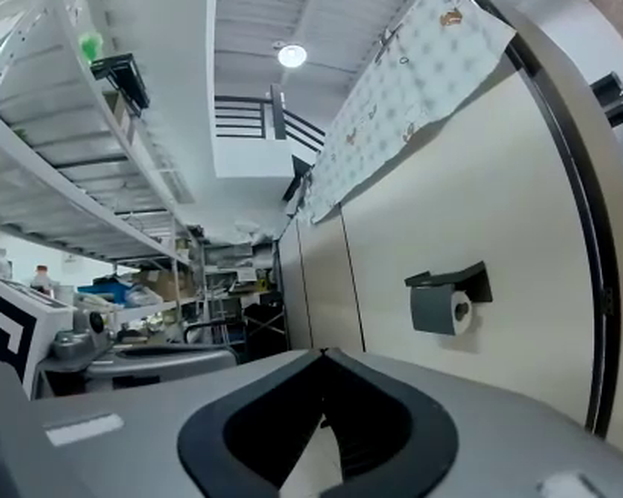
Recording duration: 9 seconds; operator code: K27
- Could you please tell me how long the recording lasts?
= The recording lasts 9 seconds.
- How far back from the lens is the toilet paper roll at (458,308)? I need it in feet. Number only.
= 1.5
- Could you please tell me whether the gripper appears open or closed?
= The gripper appears closed, with its tips meeting at the front.
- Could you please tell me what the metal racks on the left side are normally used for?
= They are normally used for storing items on shelves.
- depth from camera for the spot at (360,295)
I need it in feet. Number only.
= 3.3
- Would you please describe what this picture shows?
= The picture shows a cluttered storage or workshop space with metal shelving on the left, a pale panelled wall holding a roll of paper on the right, and a dark-edged gripper in the foreground.
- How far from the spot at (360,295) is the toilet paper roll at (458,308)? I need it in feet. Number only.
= 1.9
